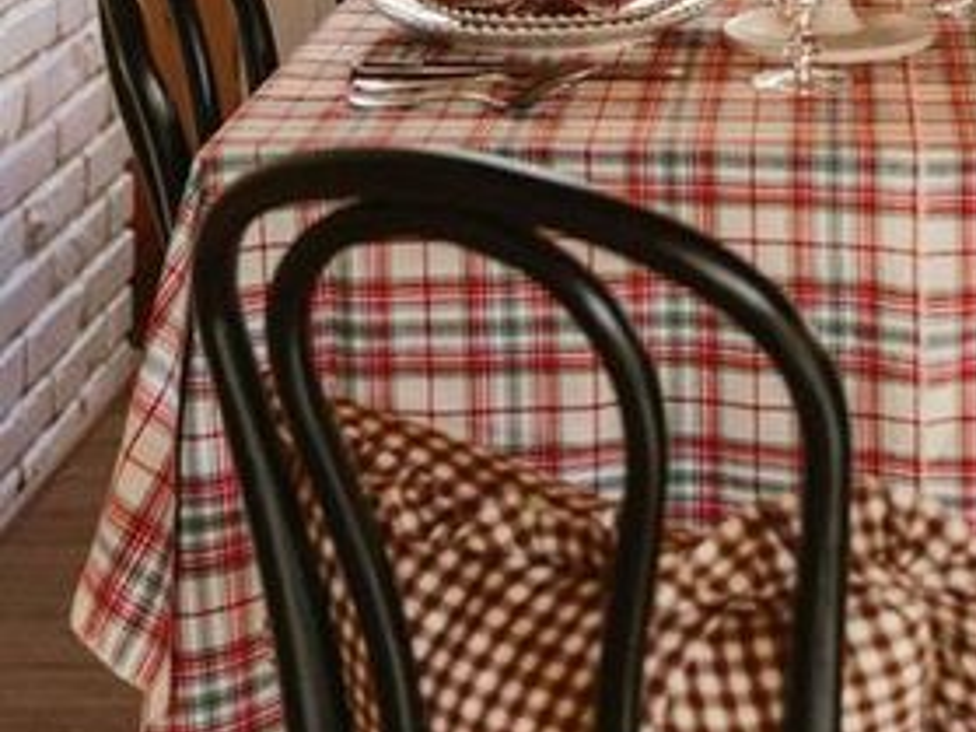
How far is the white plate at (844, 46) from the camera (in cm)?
247.5
